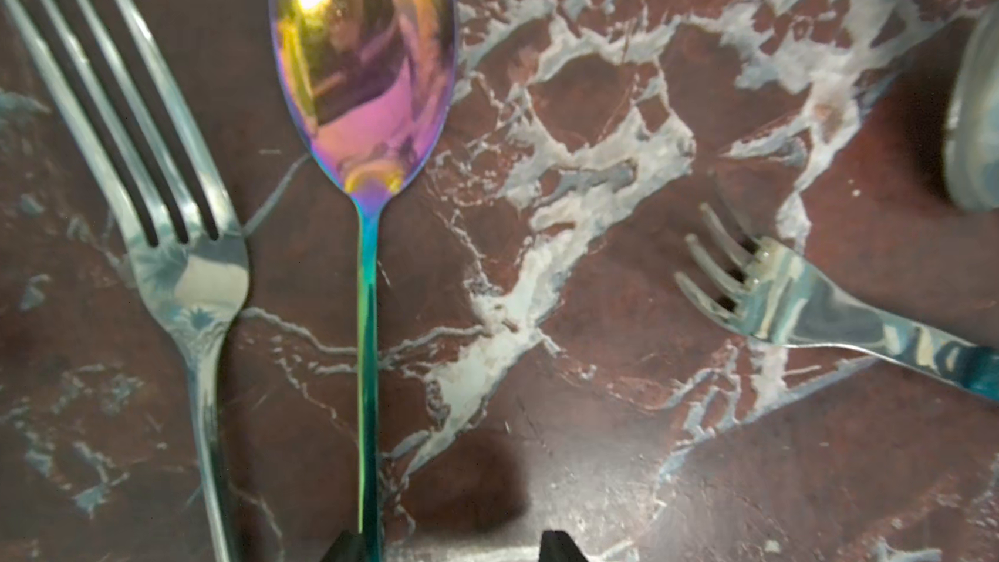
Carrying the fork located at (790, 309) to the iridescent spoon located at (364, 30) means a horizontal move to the left in the frame.
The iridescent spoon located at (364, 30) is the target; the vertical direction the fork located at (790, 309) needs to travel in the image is up.
